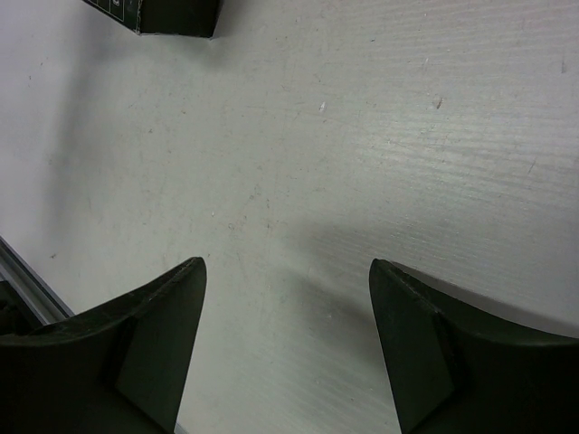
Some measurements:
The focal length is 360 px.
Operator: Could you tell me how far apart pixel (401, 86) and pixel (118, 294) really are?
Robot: 26.7 cm
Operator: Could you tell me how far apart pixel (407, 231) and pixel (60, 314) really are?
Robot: 38.5 cm
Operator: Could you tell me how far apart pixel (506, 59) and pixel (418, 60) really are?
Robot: 3.1 cm
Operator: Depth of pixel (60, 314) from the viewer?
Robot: 37.6 cm, roughly.
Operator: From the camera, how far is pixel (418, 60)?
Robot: 14.1 cm, roughly.
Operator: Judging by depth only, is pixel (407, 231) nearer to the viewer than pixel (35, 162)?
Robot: Yes.
